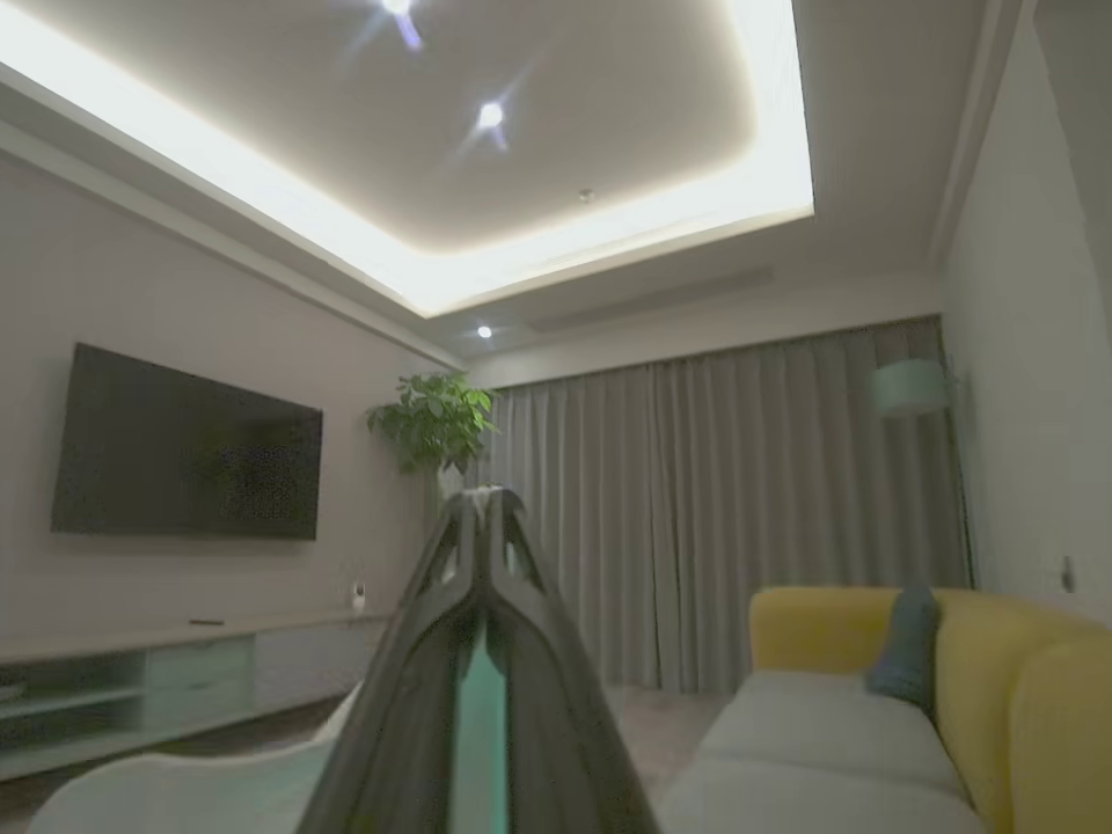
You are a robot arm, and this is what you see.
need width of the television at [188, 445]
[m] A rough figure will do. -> 0.69
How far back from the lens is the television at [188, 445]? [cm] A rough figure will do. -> 241
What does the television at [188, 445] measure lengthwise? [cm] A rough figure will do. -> 114
